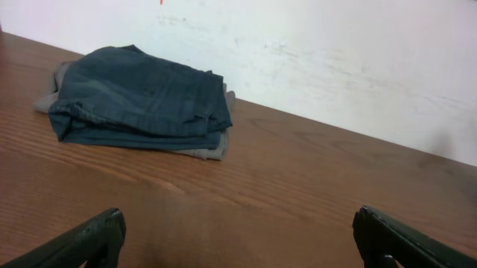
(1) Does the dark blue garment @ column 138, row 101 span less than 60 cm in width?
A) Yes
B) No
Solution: A
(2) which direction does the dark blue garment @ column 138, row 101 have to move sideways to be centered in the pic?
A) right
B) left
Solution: A
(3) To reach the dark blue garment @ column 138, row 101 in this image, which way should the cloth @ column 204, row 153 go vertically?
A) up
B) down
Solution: A
